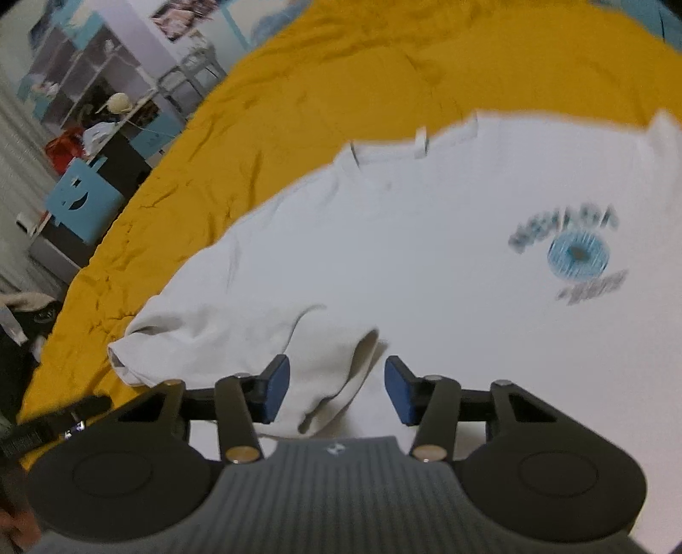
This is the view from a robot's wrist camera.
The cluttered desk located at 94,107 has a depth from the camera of 162.8 cm.
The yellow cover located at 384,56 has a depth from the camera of 54.8 cm.
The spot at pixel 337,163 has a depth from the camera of 34.0 cm.
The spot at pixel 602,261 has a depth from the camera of 15.7 cm.
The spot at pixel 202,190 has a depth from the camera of 50.2 cm.
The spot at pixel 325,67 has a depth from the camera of 67.3 cm.
